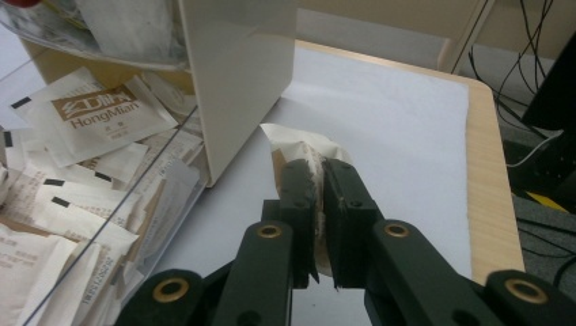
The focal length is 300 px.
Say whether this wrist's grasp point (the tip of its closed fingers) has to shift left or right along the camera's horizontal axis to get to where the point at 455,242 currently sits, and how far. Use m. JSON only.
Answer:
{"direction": "right", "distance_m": 0.107}

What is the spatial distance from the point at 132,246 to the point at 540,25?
166.3 centimetres

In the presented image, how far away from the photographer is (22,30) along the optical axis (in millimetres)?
150

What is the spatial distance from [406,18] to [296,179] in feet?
5.265

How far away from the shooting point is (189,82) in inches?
7.49

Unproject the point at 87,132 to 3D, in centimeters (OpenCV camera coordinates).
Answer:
(-11.5, -1.7, 16.8)

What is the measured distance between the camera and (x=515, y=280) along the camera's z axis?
5.6 centimetres

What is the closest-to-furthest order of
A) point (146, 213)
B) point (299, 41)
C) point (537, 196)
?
point (146, 213)
point (299, 41)
point (537, 196)

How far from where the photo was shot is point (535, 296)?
53 mm

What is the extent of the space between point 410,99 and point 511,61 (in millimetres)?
1745

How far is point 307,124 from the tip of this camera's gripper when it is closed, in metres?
0.178

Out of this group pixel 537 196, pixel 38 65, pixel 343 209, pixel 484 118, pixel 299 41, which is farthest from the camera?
pixel 537 196

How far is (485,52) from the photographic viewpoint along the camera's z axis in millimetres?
1671

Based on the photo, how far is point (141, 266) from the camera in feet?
0.501

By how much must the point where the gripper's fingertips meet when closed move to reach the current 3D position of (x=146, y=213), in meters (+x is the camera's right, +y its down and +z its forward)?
(-0.082, 0.020, 0.039)

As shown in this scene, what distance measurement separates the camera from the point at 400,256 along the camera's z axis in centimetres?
6.2

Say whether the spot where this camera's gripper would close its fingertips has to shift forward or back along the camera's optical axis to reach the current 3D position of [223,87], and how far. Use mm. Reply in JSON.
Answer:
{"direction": "forward", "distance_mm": 59}

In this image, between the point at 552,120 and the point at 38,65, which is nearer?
the point at 38,65

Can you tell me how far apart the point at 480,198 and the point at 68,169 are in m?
0.303

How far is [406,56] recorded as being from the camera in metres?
1.971

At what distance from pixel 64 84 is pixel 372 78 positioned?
30.4cm

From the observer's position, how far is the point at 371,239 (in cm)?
7.2

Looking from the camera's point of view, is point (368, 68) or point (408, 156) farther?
point (368, 68)

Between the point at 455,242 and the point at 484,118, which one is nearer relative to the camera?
the point at 455,242

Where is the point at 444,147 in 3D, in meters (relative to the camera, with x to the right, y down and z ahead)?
(0.146, -0.014, 0.273)

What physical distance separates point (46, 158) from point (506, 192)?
346 millimetres

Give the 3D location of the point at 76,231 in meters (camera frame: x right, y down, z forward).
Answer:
(-0.100, 0.033, 0.139)
